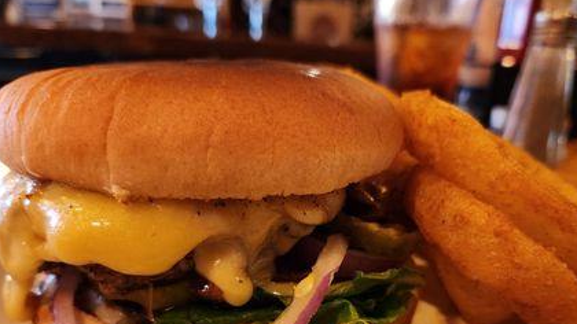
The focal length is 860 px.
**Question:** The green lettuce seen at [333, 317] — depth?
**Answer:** 24.5 cm

